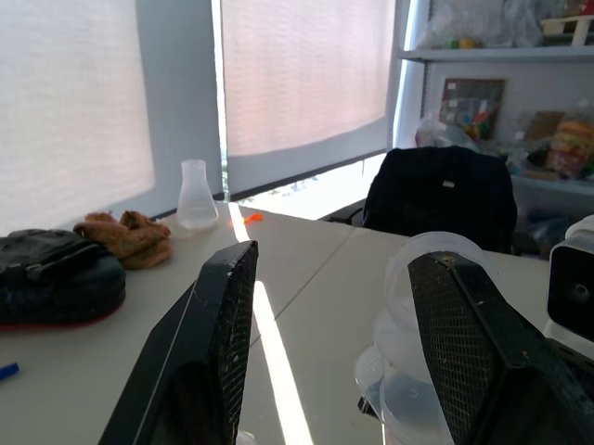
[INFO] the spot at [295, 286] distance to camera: 56 centimeters
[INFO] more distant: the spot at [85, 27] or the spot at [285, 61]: The spot at [285, 61]
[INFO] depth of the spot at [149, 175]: 97 centimeters
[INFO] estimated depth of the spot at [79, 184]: 82 centimeters
